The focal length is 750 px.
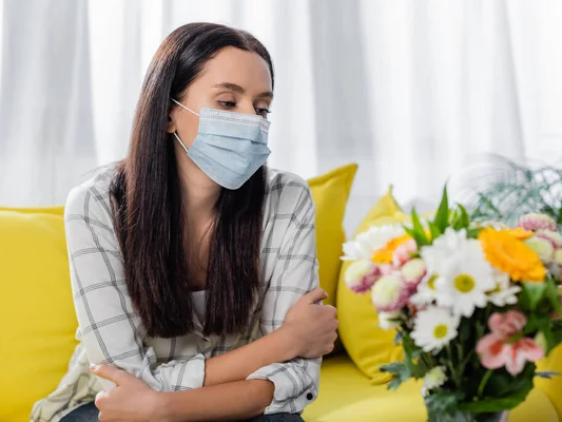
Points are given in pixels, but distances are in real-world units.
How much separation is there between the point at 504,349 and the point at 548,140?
5.86 ft

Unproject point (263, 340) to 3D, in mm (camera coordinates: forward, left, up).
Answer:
(1375, 33, -236)

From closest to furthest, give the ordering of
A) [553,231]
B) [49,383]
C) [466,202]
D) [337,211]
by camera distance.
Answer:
[553,231] < [49,383] < [337,211] < [466,202]

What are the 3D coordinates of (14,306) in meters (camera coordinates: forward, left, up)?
(1.69, 0.60, -0.21)

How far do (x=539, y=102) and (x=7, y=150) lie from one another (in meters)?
1.71

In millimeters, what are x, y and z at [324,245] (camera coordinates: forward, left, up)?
(1937, -111, -88)

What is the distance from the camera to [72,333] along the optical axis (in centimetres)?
175

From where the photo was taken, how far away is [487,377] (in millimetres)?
872

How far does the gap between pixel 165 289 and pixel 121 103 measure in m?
1.11

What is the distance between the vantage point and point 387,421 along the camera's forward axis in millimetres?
1505

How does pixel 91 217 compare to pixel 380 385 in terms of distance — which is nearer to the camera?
pixel 91 217

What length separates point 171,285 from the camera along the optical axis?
1.46 metres

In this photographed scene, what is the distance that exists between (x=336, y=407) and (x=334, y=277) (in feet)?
1.35

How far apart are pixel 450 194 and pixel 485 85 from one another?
374mm

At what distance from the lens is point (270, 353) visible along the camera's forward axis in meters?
1.36

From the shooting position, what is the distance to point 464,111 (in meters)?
2.46

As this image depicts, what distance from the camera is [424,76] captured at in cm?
247

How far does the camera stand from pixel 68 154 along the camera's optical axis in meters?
2.35

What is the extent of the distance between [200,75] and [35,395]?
2.61ft

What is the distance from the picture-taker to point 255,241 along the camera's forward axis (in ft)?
4.97

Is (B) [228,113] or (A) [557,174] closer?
(B) [228,113]

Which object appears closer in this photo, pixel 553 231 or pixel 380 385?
pixel 553 231

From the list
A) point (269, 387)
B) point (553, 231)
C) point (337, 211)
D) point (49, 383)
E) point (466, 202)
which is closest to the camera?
point (553, 231)
